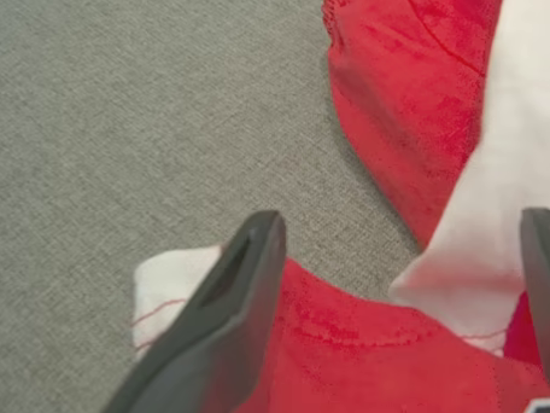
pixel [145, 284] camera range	12.5 cm
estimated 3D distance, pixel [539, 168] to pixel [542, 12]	3.3 cm
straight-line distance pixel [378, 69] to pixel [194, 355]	12.3 cm
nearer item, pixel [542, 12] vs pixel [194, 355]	pixel [194, 355]
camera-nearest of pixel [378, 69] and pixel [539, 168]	pixel [539, 168]
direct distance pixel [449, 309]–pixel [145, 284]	6.4 cm
